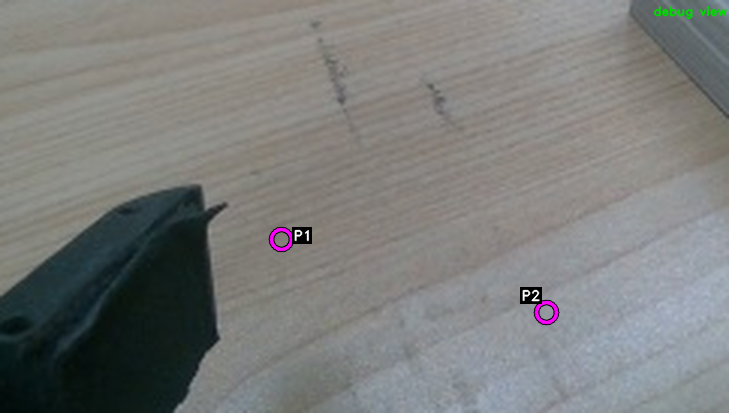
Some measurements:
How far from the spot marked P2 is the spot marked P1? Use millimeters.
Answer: approx. 57 millimeters
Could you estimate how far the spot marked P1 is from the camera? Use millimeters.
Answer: approx. 141 millimeters
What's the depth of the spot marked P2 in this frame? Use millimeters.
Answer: approx. 125 millimeters
